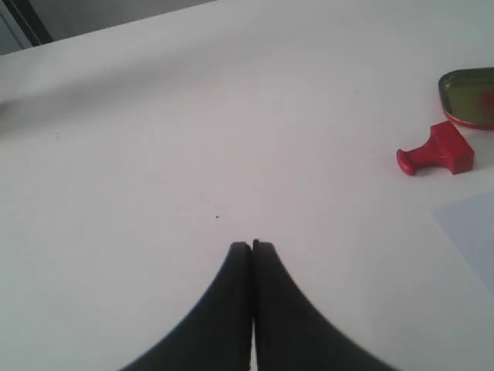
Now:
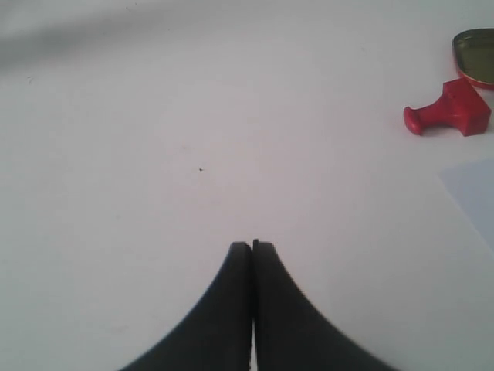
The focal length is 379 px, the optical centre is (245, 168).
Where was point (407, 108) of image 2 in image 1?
[399, 150]
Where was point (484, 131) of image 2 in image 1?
[470, 169]
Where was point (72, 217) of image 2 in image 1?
[103, 267]
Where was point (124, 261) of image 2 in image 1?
[152, 306]
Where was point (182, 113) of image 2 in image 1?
[196, 162]
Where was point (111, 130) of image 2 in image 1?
[133, 181]
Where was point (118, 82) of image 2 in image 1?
[136, 135]
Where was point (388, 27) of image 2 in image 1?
[379, 70]
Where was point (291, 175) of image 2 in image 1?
[297, 218]
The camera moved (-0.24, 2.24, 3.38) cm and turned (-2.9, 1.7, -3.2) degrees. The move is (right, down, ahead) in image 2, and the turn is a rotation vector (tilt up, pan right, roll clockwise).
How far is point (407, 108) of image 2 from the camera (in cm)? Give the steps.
Same point in image 1: (399, 150)
Lens distortion: small
Corrected for the turn = (399, 150) rotated by (2.9, -1.7, 3.2) degrees = (388, 139)
Disparity in y = 139 − 108 = 31 px
Pixels from centre = 139 − 168 = -29 px
Depth = (focal length × move down − pixels from centre × move ahead) ÷ disparity = (379 × 2.24 − (-29) × 3.38) ÷ 31 = (848.96 − (-98.02)) ÷ 31 = 946.98 ÷ 31 = 30.5 cm
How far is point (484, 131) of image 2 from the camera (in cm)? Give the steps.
Same point in image 1: (470, 169)
Lens distortion: small
Corrected for the turn = (470, 169) rotated by (2.9, -1.7, 3.2) degrees = (455, 162)
Disparity in y = 162 − 131 = 31 px
Pixels from centre = 162 − 168 = -6 px
Depth = (focal length × move down − pixels from centre × move ahead) ÷ disparity = (379 × 2.24 − (-6) × 3.38) ÷ 31 = (848.96 − (-20.28)) ÷ 31 = 869.24 ÷ 31 = 28.0 cm
